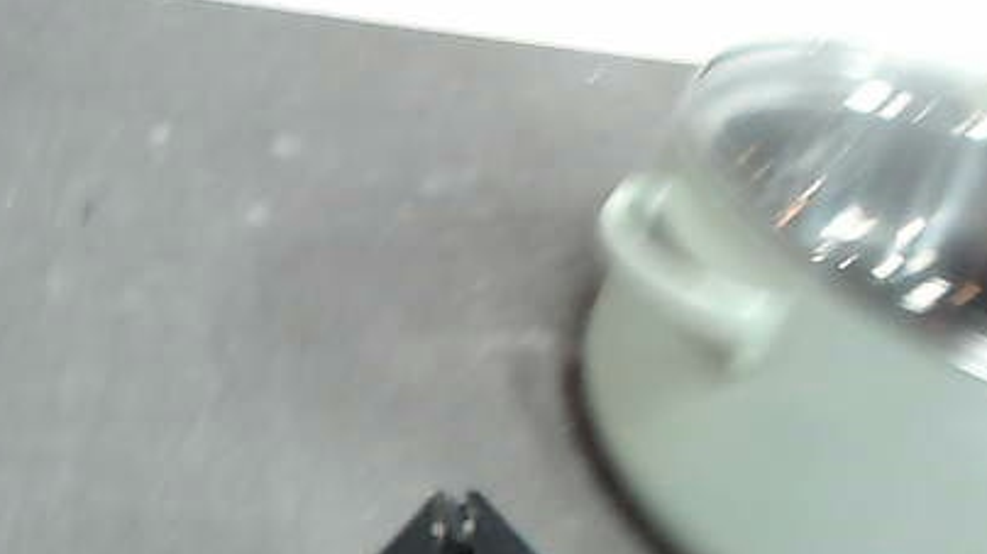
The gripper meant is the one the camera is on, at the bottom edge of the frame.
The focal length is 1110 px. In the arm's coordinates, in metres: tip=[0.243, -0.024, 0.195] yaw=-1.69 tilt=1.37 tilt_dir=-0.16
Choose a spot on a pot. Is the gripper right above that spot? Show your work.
Pot: pixel (829, 479)
Going straight down, the gripper lands: below the picture
Error right in the picture ≈ 0.135 m
Error up in the picture ≈ 0.155 m
Picture right, in the arm's axes = (cos(yaw), sin(yaw)) = (cos(-1.69), sin(-1.69)) = (-0.119, -0.993)
Picture up, in the arm's axes = (-sin(yaw), cos(yaw)) = (0.993, -0.119)
Move = error right * picture right + error up * picture up = 0.135 * (-0.119, -0.993) + 0.155 * (0.993, -0.119) = (0.138, -0.152) m
Target = tip + move = (0.243, -0.024) + (0.138, -0.152) = (0.381, -0.176) m
Length of the move = sqrt(0.138^2 + (-0.152)^2) = 0.205 m
Lined up (within 0.02 m)? 0.205 >= 0.02, so no
